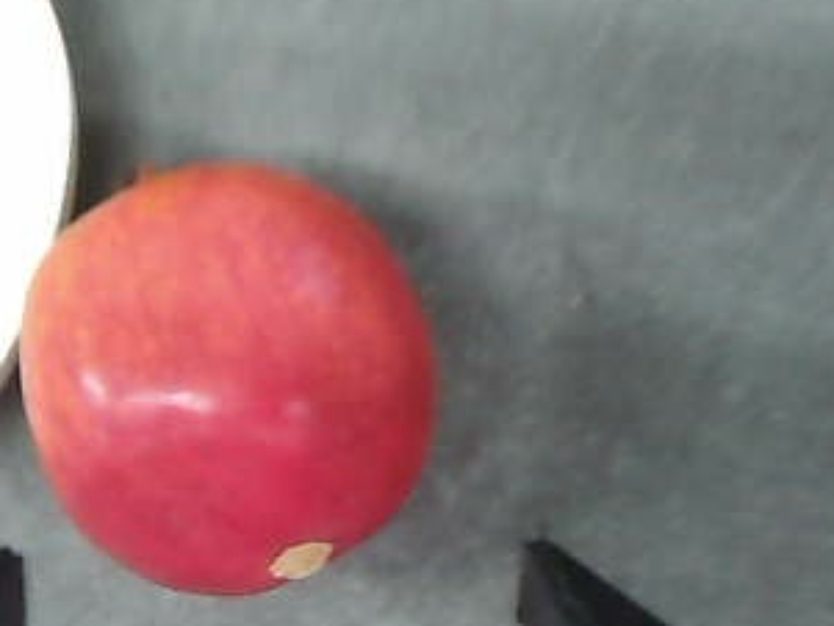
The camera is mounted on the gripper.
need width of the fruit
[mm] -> 73 millimeters
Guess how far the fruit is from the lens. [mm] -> 203 millimeters
